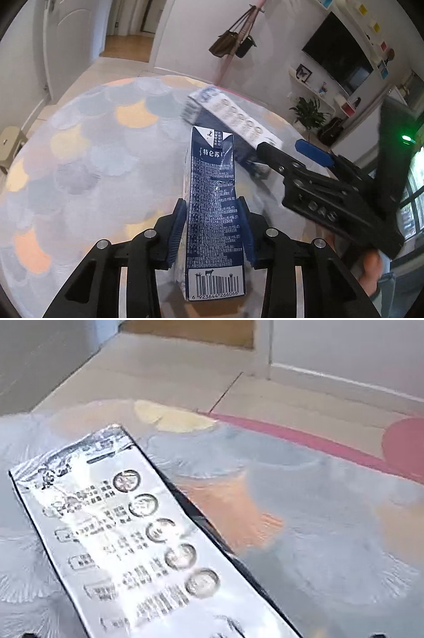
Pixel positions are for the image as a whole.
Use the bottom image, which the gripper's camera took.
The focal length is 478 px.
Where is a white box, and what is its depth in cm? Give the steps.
Pixel: (162, 594)
Edges: (80, 624), (225, 543)
Span in the image = √((225 − 80)² + (624 − 543)²) = 166 px
Actual span ≈ 5.5 cm
Depth = focal length × actual span / span in the image = 478 × 5.5 / 166 = 15.8 cm
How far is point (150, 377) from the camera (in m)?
1.827
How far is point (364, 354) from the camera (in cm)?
152.0
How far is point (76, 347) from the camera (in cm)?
187.9
